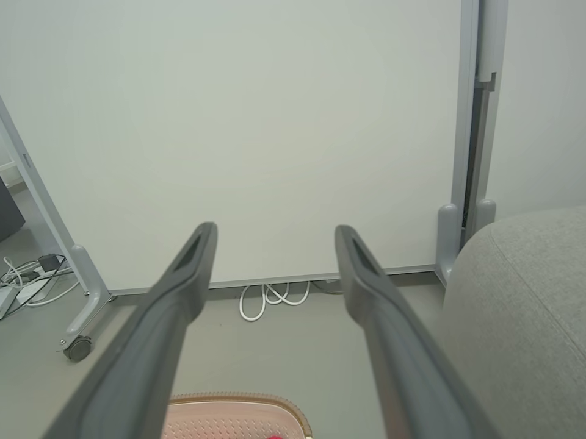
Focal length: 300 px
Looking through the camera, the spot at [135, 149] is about 65.1 cm away.
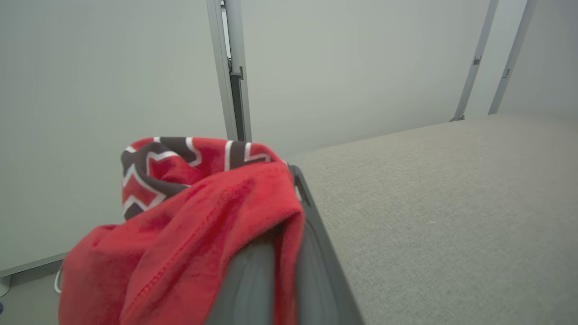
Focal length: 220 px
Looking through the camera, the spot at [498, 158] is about 37.2 cm away.
